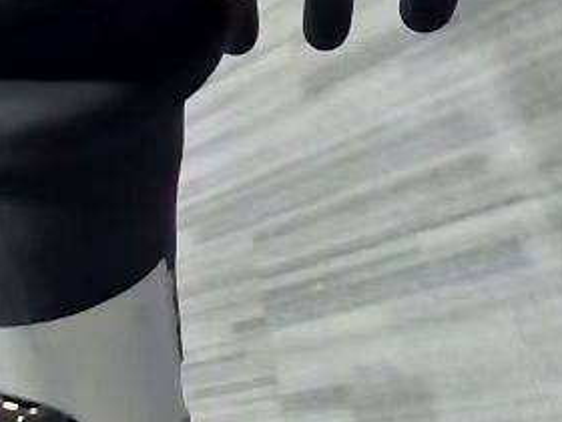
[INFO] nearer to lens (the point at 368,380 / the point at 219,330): The point at 368,380
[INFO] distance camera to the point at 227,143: 85 cm
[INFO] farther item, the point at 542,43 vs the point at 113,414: The point at 542,43
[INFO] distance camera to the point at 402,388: 67 cm
